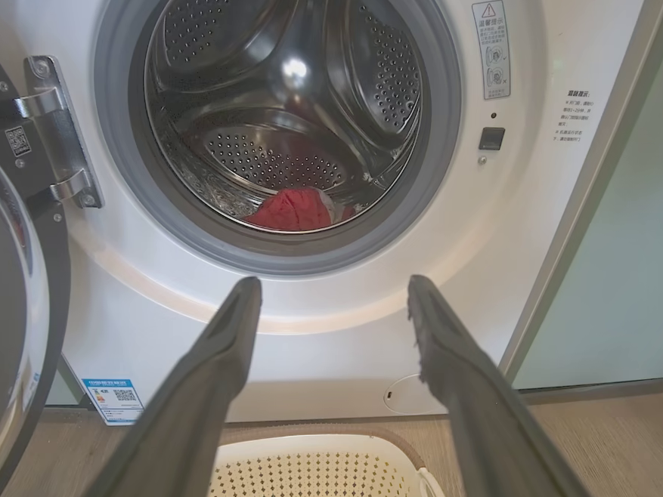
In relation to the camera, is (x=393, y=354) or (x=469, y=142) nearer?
(x=469, y=142)

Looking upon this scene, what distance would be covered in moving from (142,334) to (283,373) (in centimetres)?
19.0

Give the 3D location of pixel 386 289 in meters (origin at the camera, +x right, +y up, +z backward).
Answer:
(0.069, -0.051, -0.467)

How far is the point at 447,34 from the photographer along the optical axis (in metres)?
0.299

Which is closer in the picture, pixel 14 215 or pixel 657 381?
pixel 14 215

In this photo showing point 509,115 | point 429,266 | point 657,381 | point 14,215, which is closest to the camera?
point 14,215

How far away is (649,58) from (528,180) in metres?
0.142

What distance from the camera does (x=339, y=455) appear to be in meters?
0.482

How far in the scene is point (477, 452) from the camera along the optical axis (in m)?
0.061

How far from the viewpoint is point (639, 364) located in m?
0.579

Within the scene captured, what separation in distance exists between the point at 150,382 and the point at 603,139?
628 mm

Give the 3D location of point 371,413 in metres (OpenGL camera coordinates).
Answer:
(0.064, -0.266, -0.601)

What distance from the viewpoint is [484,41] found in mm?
304

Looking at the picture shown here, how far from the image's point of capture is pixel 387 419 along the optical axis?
0.634m

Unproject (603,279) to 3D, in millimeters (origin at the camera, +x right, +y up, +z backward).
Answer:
(347, -40, -459)

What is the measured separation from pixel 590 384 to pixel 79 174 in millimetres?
782

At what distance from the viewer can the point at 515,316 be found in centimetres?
48.0

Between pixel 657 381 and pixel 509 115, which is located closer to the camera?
pixel 509 115

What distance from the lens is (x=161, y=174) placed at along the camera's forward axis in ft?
1.255

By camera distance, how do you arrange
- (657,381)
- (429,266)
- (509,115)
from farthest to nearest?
1. (657,381)
2. (429,266)
3. (509,115)

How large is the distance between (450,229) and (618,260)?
0.739 feet

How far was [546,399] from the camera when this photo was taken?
66.7 centimetres

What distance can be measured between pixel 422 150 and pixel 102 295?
0.390 meters
